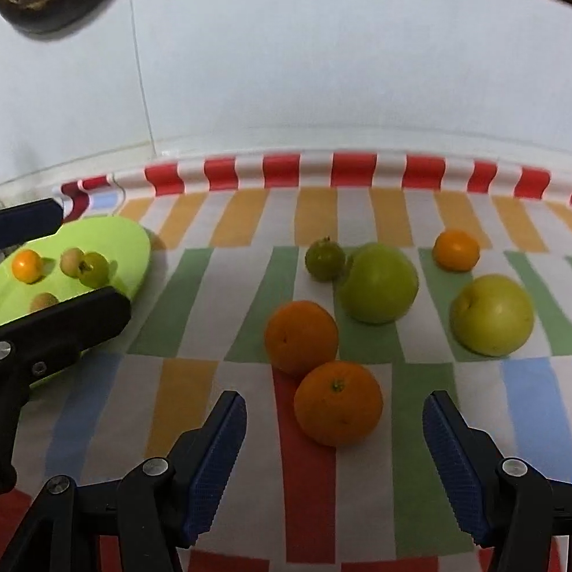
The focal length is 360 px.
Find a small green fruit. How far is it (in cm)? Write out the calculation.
Position in the image: (324, 260)
Opposite edges: (311, 275), (340, 246)
Size in the image = √((340 − 311)² + (275 − 246)²) = 41 px
Actual size ≈ 2.9 cm
Distance from the camera = focal length × actual size / size in the image = 360 × 2.9 / 41 = 25.5 cm
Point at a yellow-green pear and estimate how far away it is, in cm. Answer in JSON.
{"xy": [491, 315], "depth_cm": 18.3}
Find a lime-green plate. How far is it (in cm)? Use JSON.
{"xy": [120, 244], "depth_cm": 27.2}
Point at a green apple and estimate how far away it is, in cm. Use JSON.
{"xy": [376, 282], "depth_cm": 20.0}
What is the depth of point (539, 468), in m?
0.15
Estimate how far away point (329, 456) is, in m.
0.16
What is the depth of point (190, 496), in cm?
6.6
